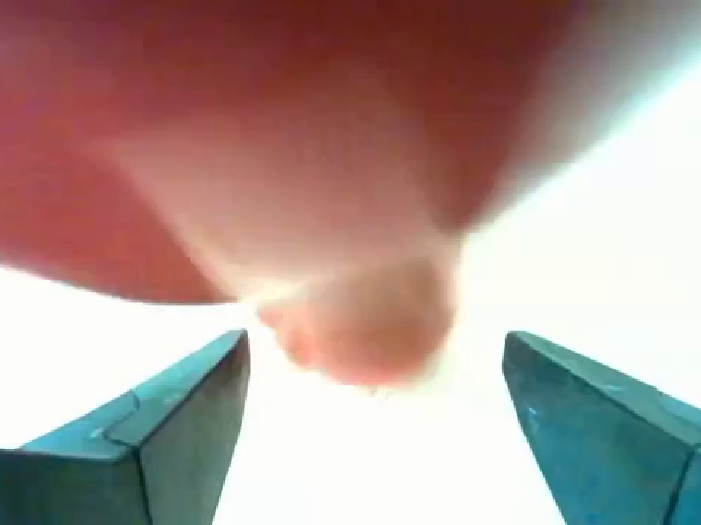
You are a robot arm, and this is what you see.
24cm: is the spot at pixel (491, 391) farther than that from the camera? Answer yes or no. no
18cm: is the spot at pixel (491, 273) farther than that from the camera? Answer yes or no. no
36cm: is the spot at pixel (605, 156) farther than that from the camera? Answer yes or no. no
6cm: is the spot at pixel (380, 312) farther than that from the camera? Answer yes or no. yes
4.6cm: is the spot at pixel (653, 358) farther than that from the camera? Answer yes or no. yes
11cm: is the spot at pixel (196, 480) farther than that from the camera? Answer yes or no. no
